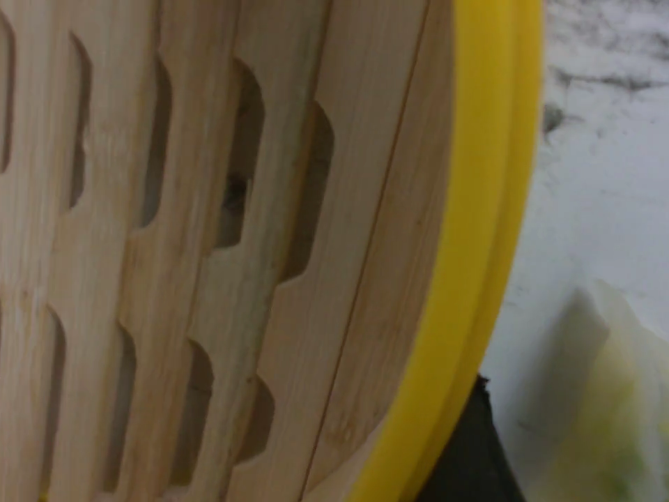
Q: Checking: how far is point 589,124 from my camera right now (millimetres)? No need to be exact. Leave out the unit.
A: 118
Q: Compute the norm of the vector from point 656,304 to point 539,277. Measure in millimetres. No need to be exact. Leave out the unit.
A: 23
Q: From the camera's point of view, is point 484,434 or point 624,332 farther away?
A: point 624,332
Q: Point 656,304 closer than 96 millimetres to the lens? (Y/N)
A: N
